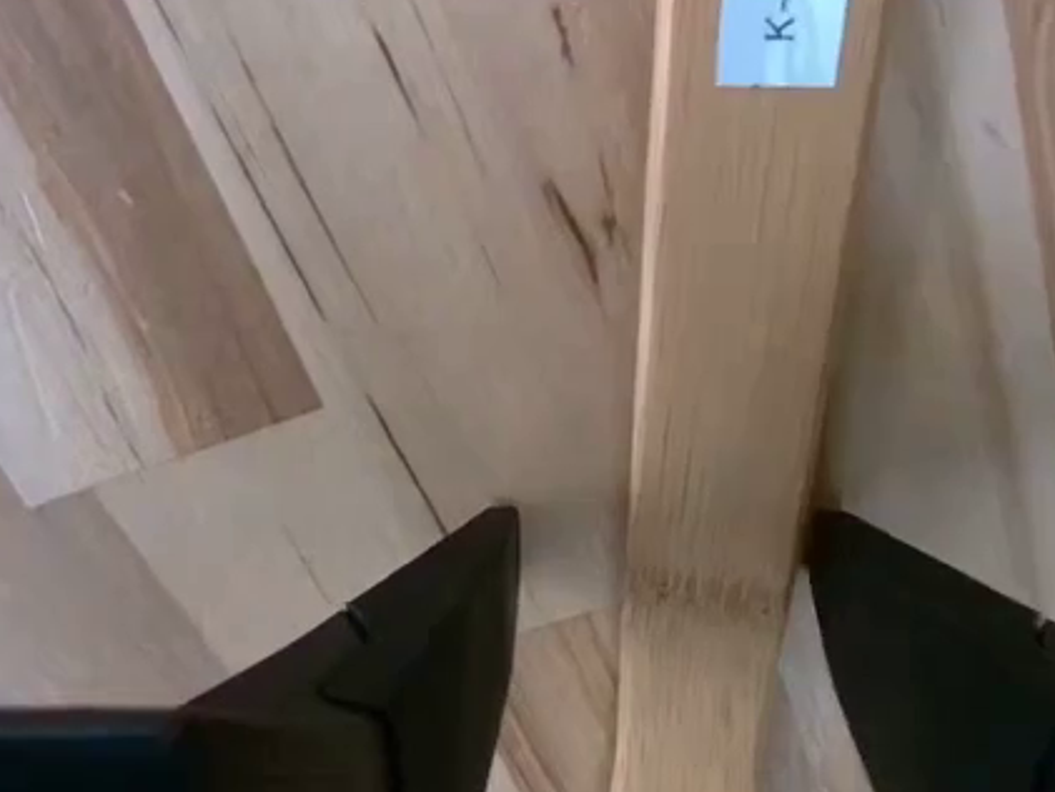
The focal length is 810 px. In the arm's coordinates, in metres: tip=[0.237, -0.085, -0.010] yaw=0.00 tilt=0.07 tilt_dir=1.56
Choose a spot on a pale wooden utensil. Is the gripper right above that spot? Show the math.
Pale wooden utensil: pixel (727, 414)
Going straight down, the gripper lands at: (669, 561)
Offset right in the picture ≈ 0.005 m
Offset up in the picture ≈ 0.024 m
Picture right, in the arm's axes = (cos(yaw), sin(yaw)) = (cos(0.00), sin(0.00)) = (1.000, 0.000)
Picture up, in the arm's axes = (-sin(yaw), cos(yaw)) = (0.000, 1.000)
Move = offset right × picture right + offset up × picture up = 0.005 × (1.000, 0.000) + 0.024 × (0.000, 1.000) = (0.005, 0.024) m
New position = tip + move = (0.237, -0.085) + (0.005, 0.024) = (0.242, -0.061) m
Distance to move = √(0.005² + 0.024²) = 0.025 m
Lined up (within 0.02 m)? 0.025 ≥ 0.02, so no
